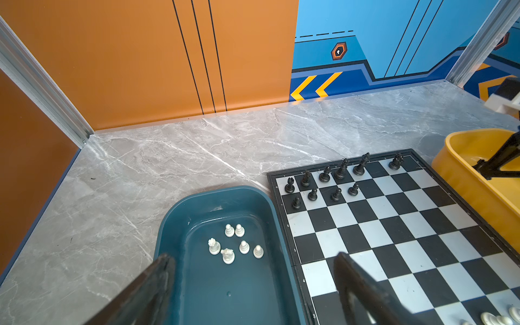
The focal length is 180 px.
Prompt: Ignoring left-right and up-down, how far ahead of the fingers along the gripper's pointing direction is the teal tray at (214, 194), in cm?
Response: Estimated 17.2 cm.

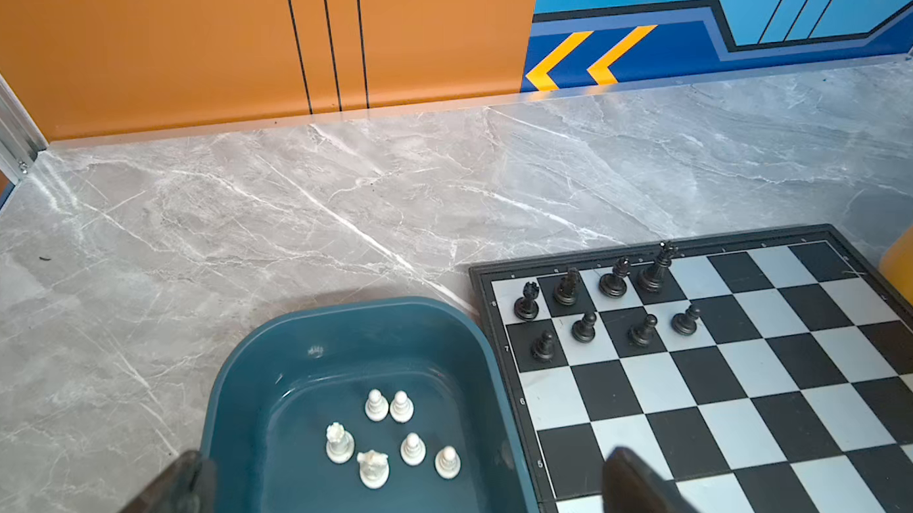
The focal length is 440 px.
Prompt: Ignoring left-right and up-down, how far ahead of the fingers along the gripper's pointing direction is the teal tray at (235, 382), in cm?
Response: Estimated 13.6 cm.

